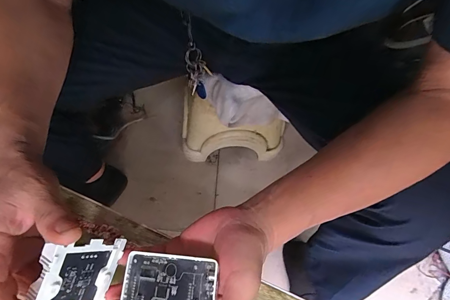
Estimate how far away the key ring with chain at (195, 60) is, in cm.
53.9
